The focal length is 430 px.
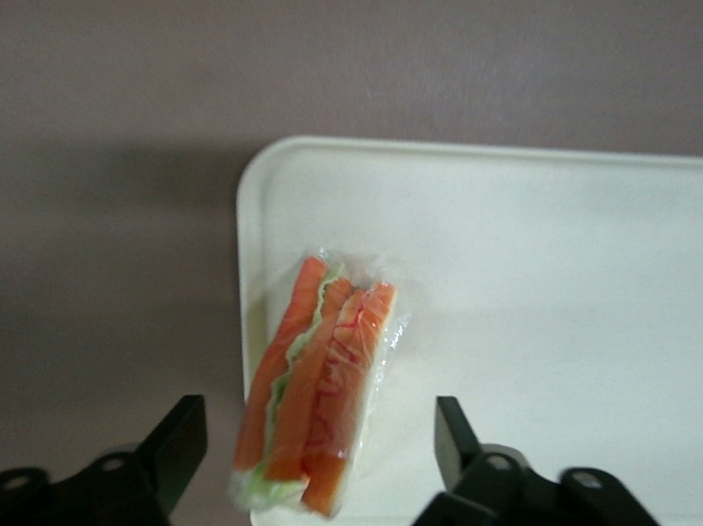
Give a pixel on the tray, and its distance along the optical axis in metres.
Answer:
(530,274), 0.241 metres

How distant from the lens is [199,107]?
20.8 cm

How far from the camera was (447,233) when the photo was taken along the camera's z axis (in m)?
0.232

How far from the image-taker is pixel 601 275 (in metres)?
0.243

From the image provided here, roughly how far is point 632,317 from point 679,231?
0.178 ft

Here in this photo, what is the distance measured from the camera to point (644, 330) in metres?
0.256

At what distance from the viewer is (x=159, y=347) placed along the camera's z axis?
0.245 meters

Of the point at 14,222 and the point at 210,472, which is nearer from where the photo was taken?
the point at 14,222

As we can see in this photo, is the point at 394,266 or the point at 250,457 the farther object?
the point at 394,266

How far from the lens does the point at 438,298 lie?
0.796ft

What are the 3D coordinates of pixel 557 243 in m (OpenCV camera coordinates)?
(0.114, -0.011, 0.236)

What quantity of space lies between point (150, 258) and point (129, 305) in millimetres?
31

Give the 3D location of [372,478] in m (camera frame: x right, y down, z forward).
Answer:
(0.013, 0.142, 0.279)

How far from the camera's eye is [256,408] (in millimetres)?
168

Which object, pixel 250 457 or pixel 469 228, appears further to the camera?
pixel 469 228

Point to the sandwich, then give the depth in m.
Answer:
(318,385), 0.169 m

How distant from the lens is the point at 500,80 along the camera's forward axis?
8.26 inches

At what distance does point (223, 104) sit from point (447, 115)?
4.31 inches

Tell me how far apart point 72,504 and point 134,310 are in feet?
0.497
